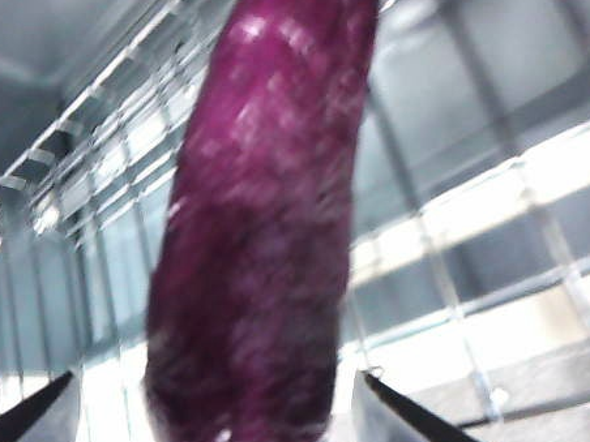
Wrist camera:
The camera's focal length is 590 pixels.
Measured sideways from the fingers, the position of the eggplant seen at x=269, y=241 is 8 millimeters to the right.
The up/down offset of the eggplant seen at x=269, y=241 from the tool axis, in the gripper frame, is 37 millimeters up.
